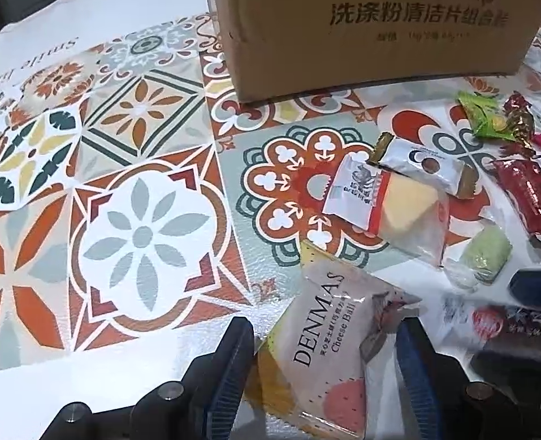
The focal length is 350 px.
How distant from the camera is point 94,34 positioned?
30.4 cm

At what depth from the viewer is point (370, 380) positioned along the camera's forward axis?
119 mm

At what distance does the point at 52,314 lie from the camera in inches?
5.63

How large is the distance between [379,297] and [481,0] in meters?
0.194

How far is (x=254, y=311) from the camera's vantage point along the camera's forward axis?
13.8cm

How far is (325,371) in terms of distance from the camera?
105mm

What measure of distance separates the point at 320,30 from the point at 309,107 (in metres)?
0.050

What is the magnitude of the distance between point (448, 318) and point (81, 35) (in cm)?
42.5

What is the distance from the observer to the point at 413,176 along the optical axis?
161 millimetres

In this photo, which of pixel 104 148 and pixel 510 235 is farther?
pixel 104 148

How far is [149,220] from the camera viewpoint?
16.6cm

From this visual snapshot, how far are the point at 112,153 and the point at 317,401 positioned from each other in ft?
0.577

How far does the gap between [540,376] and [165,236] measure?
16.6 cm

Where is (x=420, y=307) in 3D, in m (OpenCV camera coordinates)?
(0.062, 0.037, 0.132)

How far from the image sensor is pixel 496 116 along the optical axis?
174 millimetres

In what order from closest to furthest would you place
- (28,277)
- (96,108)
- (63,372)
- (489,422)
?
(489,422)
(63,372)
(28,277)
(96,108)

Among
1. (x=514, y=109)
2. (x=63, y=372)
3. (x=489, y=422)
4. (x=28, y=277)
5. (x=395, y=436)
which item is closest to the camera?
(x=489, y=422)

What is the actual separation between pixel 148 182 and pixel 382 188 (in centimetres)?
12.1

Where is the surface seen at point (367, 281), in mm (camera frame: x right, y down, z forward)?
(35, 22, 120)

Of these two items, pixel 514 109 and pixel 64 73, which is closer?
pixel 514 109

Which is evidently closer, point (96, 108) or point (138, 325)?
point (138, 325)

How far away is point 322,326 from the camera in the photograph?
0.111 meters

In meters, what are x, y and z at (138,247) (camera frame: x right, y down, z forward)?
(-0.064, 0.013, 0.159)
